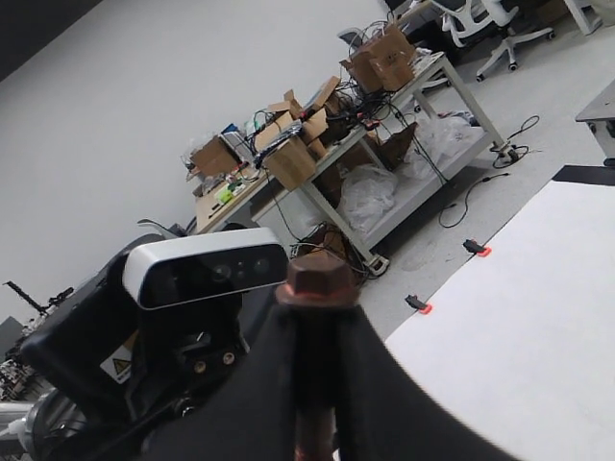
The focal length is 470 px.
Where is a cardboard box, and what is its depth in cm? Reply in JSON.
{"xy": [291, 163], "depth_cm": 243.7}
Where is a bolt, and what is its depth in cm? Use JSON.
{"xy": [319, 280], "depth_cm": 10.6}
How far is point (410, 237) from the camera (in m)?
2.741
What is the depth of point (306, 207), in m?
3.009
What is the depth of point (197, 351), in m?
0.198
